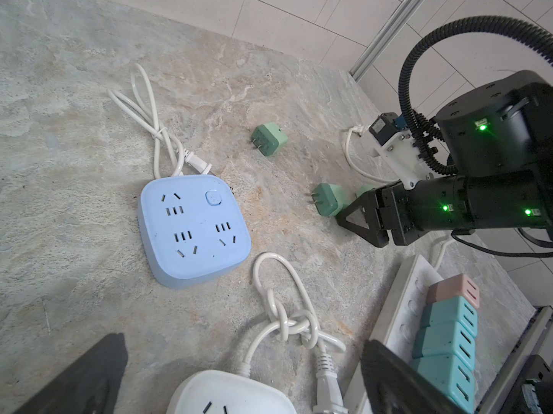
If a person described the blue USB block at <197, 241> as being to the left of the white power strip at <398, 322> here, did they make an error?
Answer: no
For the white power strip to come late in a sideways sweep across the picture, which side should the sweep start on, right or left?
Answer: left
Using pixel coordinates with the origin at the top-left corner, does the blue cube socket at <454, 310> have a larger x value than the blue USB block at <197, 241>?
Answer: yes
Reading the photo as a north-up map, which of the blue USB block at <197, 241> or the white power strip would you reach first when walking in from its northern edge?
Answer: the blue USB block
